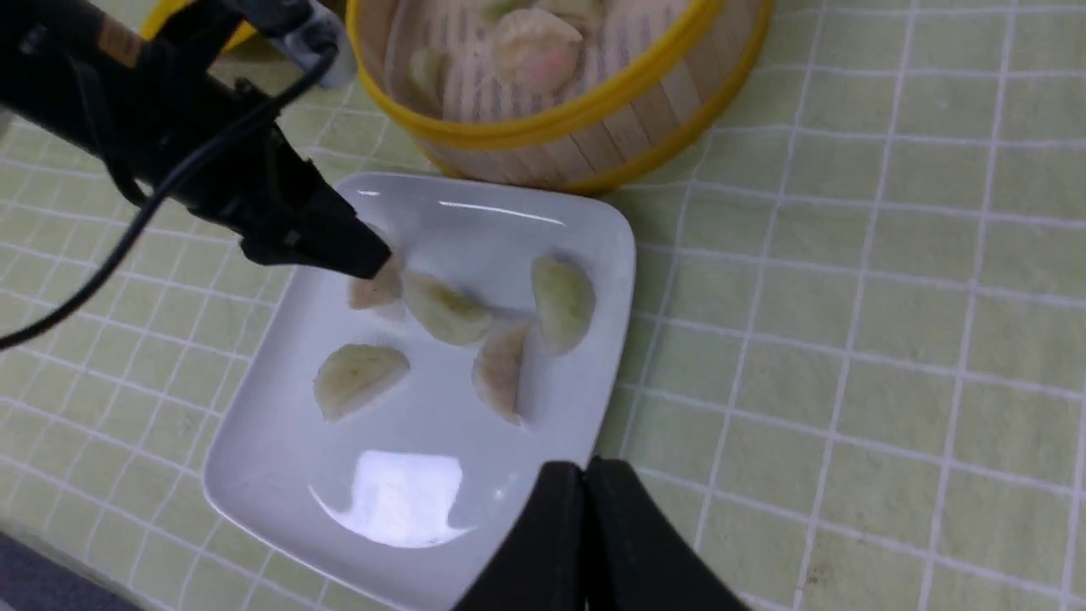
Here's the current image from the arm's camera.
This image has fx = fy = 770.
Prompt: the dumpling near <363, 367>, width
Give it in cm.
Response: 3.5 cm

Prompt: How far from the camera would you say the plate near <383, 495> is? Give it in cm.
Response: 43.0 cm

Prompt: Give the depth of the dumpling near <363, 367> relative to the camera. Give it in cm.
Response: 45.0 cm

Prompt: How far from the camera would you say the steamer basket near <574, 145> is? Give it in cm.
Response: 41.2 cm

